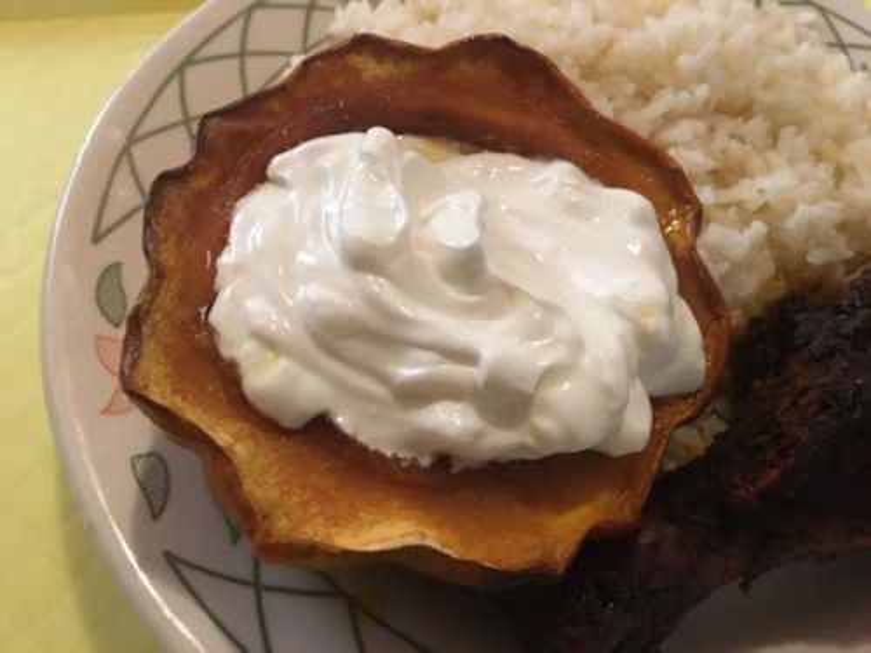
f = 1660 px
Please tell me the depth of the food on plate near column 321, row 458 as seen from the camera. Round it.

about 35cm

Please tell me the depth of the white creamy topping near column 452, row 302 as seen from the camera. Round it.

about 35cm

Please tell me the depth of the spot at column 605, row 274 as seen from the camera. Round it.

about 36cm

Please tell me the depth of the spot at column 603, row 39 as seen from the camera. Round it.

about 45cm

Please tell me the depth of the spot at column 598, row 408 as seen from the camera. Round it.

about 34cm

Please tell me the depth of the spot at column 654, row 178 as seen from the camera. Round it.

about 40cm

